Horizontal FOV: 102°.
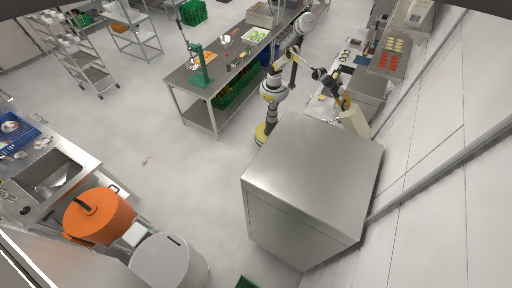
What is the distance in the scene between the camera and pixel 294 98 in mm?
3808

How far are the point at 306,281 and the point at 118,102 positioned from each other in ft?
13.136

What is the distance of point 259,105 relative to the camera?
3.701 meters

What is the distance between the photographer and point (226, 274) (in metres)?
2.191

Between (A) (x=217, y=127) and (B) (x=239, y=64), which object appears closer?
(B) (x=239, y=64)

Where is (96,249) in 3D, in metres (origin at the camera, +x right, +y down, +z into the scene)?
(-1.784, 1.180, 2.335)

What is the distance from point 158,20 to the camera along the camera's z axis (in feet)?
18.642

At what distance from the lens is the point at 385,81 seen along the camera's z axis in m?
2.075

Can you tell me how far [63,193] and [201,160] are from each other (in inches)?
59.64

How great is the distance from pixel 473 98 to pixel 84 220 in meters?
2.376

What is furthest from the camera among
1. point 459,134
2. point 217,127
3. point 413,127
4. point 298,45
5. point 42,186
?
point 217,127

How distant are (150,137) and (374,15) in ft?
15.348

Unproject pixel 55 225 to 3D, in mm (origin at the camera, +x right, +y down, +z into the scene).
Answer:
(-2171, 882, 2260)

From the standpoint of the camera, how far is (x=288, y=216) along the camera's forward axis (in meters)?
1.165

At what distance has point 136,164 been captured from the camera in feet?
9.801

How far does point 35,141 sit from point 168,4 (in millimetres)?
4667

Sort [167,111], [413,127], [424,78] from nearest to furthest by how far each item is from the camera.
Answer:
1. [413,127]
2. [424,78]
3. [167,111]

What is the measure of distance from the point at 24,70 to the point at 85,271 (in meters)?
6.025

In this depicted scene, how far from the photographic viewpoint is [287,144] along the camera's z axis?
125.8 cm

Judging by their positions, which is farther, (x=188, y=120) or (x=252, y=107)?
(x=252, y=107)

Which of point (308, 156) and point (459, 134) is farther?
point (308, 156)

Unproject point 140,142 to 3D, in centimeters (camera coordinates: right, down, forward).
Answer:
(-178.2, -2.3, 322.1)

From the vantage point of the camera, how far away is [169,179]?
112.02 inches
